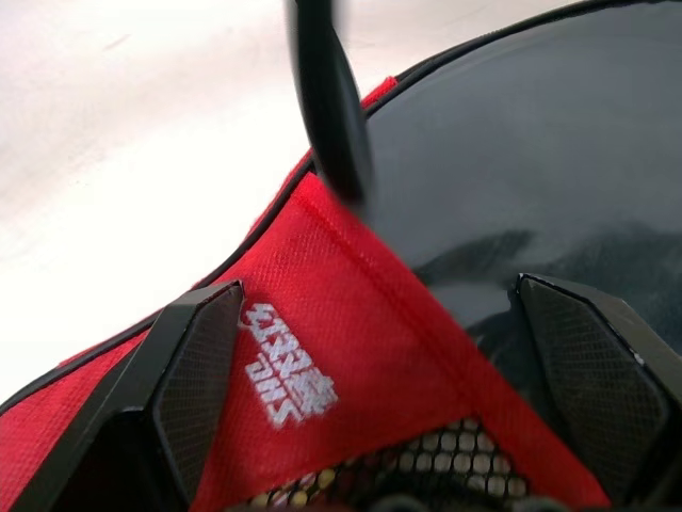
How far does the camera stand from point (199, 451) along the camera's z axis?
2.90 inches

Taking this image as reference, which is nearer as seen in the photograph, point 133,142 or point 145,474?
point 145,474

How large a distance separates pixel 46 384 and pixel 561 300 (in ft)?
0.408

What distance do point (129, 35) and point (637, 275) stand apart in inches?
10.10

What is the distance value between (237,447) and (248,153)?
11.6 centimetres

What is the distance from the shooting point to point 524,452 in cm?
7.9

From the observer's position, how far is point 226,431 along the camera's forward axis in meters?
0.090

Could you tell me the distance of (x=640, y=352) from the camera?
0.065 metres

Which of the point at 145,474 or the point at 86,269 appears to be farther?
the point at 86,269

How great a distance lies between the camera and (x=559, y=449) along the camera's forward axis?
0.078m

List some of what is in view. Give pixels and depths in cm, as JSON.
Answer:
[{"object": "red panel", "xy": [352, 352], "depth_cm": 9.5}]

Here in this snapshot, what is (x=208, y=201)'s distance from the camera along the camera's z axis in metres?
0.160

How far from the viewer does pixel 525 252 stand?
0.106 meters

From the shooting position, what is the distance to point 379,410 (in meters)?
0.089

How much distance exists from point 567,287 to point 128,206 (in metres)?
0.154

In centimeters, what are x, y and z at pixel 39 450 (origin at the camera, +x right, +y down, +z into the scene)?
(-6.5, 4.3, 9.1)

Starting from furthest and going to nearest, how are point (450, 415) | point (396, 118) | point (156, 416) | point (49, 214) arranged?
point (49, 214) → point (396, 118) → point (450, 415) → point (156, 416)

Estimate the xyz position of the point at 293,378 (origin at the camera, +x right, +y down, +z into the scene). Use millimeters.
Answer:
(-10, 28, 94)
